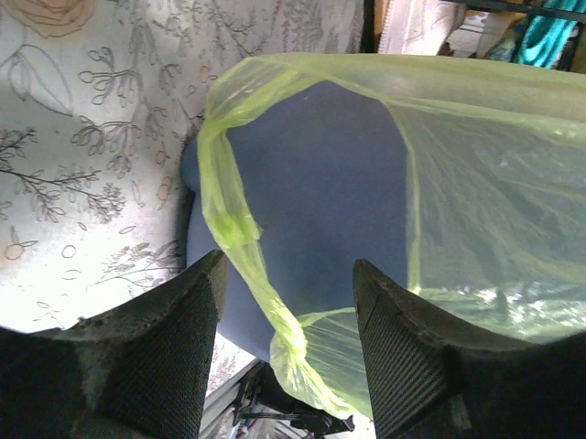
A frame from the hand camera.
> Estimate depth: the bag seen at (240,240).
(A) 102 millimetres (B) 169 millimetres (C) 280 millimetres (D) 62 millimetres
(B)
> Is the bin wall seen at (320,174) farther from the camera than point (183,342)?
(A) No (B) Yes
(B)
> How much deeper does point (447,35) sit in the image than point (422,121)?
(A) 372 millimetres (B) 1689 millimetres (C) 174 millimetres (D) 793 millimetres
(A)
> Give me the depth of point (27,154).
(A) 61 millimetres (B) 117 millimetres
(B)
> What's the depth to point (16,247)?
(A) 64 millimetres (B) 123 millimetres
(B)
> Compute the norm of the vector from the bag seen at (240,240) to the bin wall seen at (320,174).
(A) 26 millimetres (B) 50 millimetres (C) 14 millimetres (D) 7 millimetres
(B)
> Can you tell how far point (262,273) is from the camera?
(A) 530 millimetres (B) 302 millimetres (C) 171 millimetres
(C)
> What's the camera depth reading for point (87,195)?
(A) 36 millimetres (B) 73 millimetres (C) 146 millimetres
(C)
